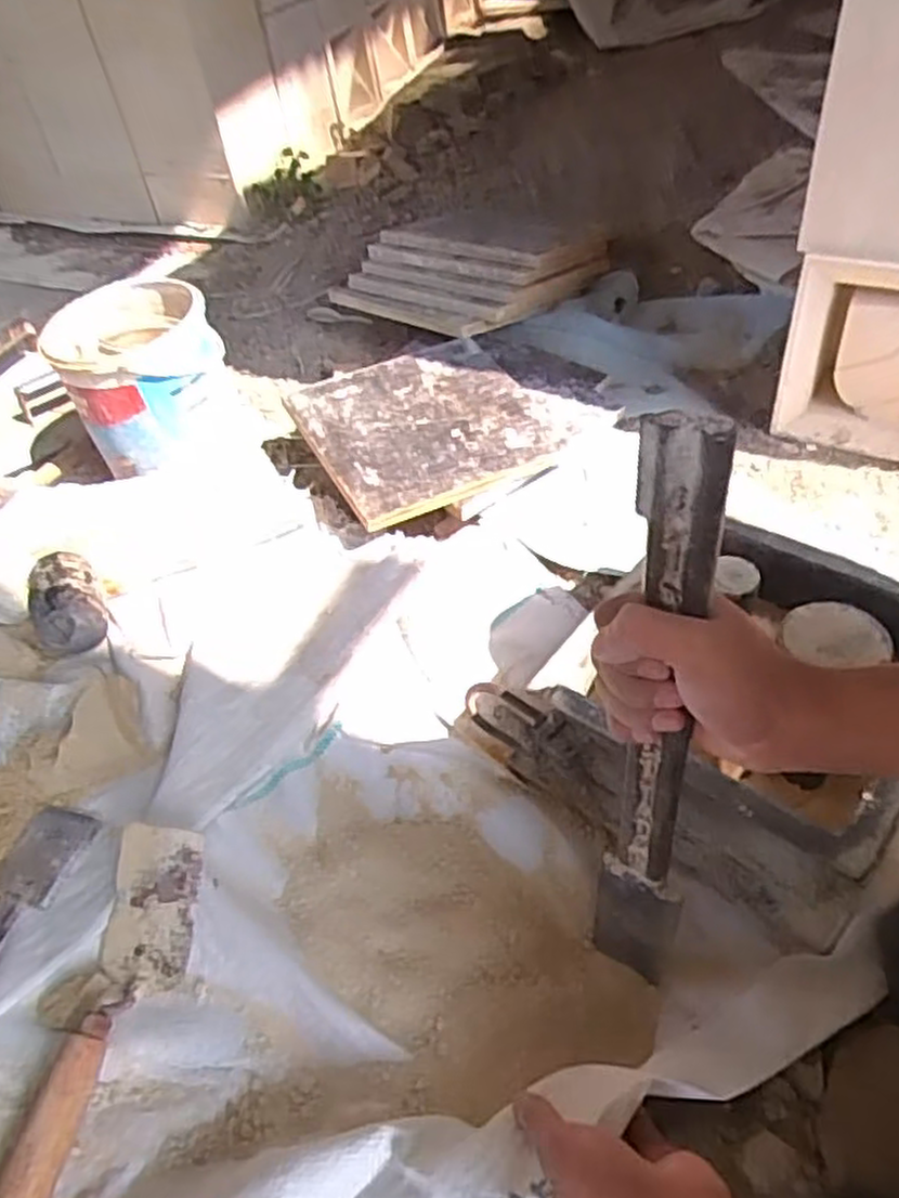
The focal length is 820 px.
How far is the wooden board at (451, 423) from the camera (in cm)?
93.2
